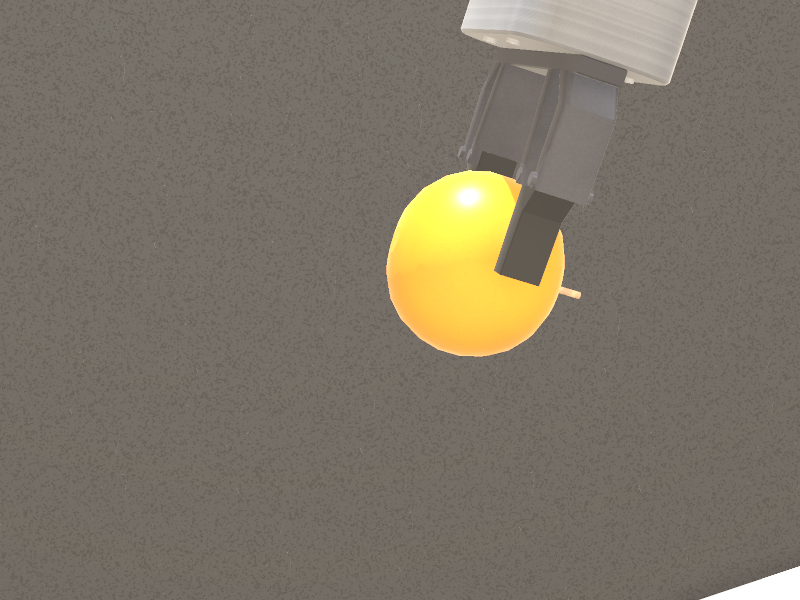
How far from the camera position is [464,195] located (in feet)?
1.83

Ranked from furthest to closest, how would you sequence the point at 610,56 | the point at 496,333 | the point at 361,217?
the point at 361,217, the point at 496,333, the point at 610,56

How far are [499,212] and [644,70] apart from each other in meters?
0.07

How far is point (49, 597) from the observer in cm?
281.6

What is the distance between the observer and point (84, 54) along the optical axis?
2688 millimetres

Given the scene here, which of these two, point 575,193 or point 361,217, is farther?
point 361,217

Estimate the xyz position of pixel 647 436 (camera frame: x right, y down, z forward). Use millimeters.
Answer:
(428, 236, 2878)

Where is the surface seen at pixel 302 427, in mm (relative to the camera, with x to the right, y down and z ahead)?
(-165, 216, 2815)

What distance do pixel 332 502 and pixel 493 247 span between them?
2.32 meters

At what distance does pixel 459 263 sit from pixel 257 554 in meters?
2.35

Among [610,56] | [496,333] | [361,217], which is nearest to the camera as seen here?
[610,56]

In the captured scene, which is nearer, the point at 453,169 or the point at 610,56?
the point at 610,56

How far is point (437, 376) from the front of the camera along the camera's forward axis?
2825mm

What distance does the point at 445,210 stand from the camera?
55.7 centimetres

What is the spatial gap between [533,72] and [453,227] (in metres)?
0.08

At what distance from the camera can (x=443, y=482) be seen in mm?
2854

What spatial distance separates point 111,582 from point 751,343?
1168mm

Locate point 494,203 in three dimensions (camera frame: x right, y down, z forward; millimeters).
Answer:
(32, -32, 556)

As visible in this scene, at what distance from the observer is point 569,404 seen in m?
2.85

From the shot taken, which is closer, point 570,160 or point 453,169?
point 570,160

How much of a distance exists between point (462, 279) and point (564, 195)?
0.157ft

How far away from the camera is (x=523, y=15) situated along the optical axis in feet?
1.73

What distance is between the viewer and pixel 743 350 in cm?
287.2
